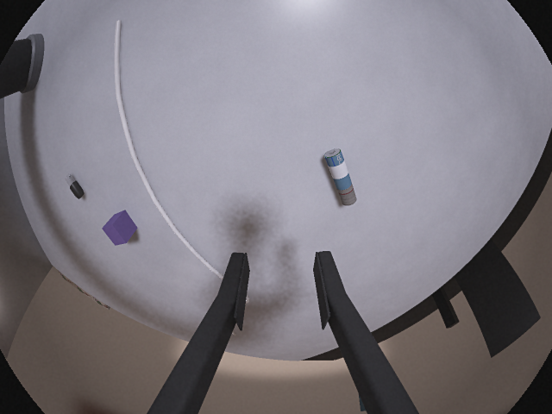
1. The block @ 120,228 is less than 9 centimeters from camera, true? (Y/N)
N.
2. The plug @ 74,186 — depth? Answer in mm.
Looks like 153 millimeters.
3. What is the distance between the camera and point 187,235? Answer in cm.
Maybe 20.5 centimeters.
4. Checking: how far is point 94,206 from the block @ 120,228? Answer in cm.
Best guess: 7.6 centimeters.
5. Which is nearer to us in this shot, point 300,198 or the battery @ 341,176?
The battery @ 341,176, I think.
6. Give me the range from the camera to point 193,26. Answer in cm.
Somewhere near 8.9 centimeters.
